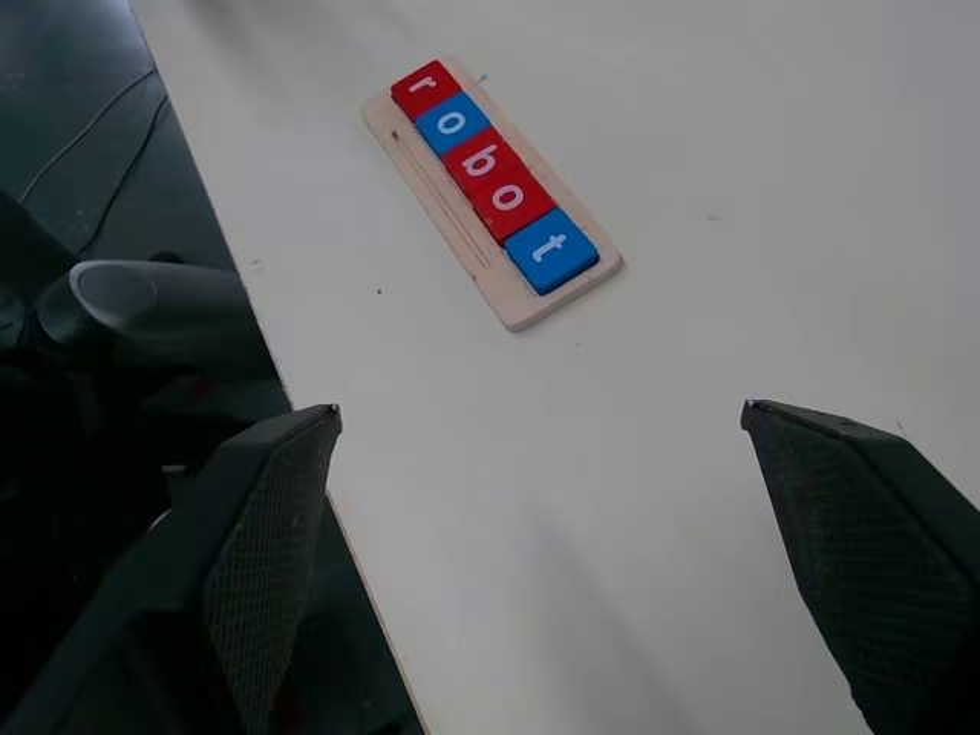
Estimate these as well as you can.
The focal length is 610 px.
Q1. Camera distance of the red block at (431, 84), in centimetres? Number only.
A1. 32.3

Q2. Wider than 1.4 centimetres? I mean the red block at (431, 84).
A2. Yes.

